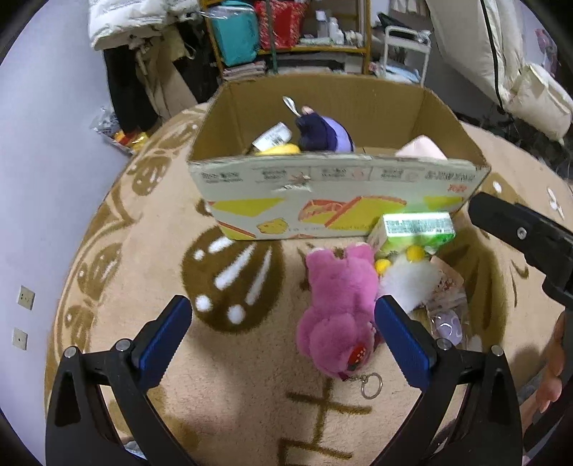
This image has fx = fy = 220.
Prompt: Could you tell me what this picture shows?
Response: A dark gripper reaches over a patterned cloth where a pink item, a green and white packet and other small things lie beside an open box.

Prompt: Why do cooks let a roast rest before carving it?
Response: So it keeps its juices.

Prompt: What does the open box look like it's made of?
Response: It looks like cardboard.

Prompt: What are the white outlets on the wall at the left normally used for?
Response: They are for plugging in electrical devices.

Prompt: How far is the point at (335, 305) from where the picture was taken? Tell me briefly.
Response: Roughly 15.8 centimetres from the viewpoint.

